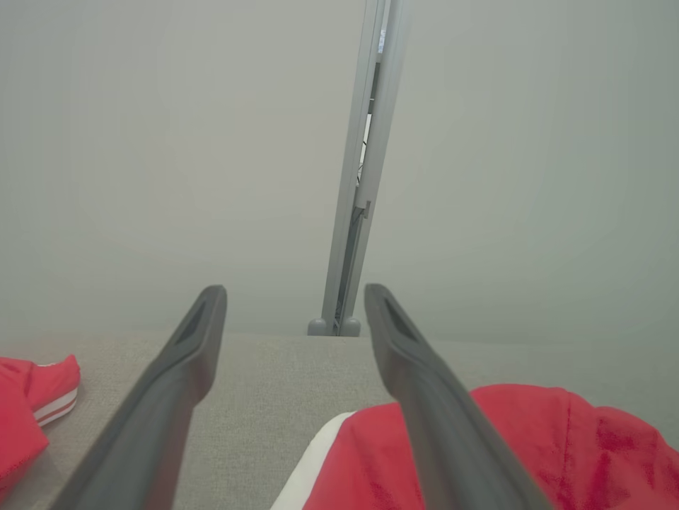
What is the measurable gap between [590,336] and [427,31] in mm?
793

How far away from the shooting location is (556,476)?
256 millimetres

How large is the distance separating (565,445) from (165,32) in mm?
719

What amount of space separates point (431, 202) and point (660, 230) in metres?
0.537

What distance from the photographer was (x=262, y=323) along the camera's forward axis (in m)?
0.733

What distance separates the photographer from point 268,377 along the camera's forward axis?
0.361m

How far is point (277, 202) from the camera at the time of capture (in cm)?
65.3

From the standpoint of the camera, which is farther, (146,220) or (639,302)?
(639,302)

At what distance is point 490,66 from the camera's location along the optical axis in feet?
2.107

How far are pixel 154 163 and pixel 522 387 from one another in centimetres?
62.7

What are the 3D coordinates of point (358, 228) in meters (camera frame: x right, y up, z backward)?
(0.037, 0.054, -0.713)

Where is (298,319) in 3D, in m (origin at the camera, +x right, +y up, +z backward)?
(-0.089, -0.139, -0.745)

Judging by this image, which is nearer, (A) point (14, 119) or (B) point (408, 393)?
(B) point (408, 393)

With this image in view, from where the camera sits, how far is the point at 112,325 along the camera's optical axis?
0.670 m

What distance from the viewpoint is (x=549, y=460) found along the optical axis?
262mm

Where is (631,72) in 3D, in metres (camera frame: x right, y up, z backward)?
(0.533, 0.334, -0.679)

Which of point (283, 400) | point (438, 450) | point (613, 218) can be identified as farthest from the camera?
point (613, 218)

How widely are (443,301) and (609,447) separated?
533 mm

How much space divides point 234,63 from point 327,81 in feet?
0.514

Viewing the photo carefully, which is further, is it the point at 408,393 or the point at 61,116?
the point at 61,116

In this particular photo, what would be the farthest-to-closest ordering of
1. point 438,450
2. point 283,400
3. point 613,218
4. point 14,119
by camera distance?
point 613,218
point 14,119
point 283,400
point 438,450

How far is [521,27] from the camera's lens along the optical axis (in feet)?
2.056

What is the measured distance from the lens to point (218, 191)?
62.6 cm
